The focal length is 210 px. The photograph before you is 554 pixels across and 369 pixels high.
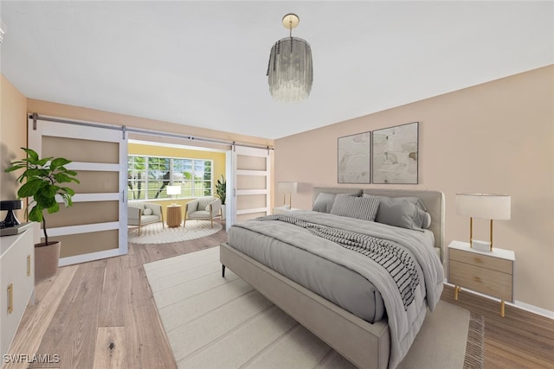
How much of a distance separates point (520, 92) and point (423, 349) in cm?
269

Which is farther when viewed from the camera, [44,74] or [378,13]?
[44,74]

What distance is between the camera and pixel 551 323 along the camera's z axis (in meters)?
1.88

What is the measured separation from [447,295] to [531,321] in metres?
0.60

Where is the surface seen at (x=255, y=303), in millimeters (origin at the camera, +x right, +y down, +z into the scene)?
(-216, 1217, 2102)

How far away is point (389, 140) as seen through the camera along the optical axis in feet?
10.3

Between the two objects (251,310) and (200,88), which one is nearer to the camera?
(251,310)

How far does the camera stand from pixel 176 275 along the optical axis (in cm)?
272

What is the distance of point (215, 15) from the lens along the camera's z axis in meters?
1.44

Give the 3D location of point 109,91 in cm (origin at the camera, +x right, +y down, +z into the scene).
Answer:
(-218, -121, 268)

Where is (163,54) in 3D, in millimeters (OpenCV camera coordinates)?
(-1044, -1190, 1892)

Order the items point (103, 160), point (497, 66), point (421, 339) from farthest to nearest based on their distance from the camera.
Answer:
point (103, 160) → point (497, 66) → point (421, 339)

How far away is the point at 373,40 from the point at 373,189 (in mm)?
2153

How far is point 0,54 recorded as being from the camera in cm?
190

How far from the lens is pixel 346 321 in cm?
126

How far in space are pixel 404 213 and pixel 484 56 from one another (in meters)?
1.70

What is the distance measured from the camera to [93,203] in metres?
3.29

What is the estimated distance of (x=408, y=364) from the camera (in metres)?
1.42

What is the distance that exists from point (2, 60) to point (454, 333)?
190 inches

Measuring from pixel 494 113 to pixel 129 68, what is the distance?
397cm

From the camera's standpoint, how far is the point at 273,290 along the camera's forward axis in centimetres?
182

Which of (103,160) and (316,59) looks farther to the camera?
(103,160)

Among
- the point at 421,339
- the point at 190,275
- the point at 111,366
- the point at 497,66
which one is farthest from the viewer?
the point at 190,275
